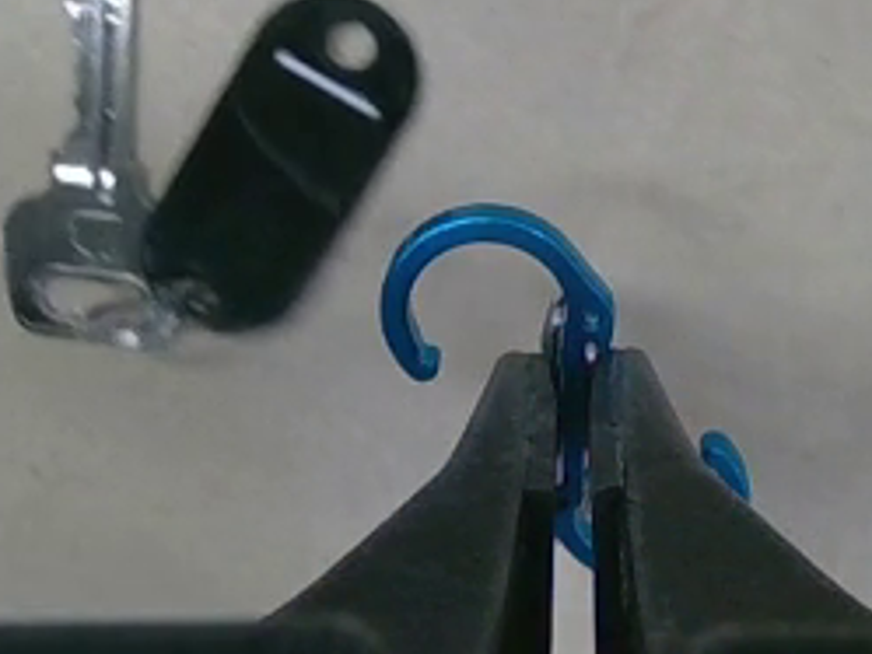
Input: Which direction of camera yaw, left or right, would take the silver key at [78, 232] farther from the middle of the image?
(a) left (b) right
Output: (b) right
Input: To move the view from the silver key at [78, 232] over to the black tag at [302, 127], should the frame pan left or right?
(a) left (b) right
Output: (b) right
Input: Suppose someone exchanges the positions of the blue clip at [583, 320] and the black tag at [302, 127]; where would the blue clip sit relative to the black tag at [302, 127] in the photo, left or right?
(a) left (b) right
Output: (a) left
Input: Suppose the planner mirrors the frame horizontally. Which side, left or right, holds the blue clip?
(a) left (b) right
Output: (a) left
